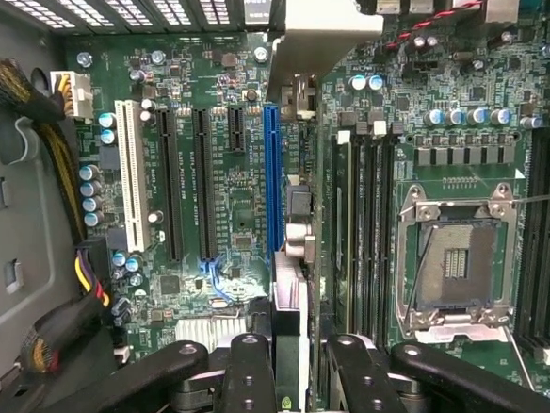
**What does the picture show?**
A robot gripper reaches into an open computer case with a green motherboard, expansion slots and a CPU socket.

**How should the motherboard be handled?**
Avoid static and don't press on its components or touch the socket contacts.

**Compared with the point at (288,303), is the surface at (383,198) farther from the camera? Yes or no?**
yes

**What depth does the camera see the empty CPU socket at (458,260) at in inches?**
9 inches

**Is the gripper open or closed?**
Partly open, with a narrow gap

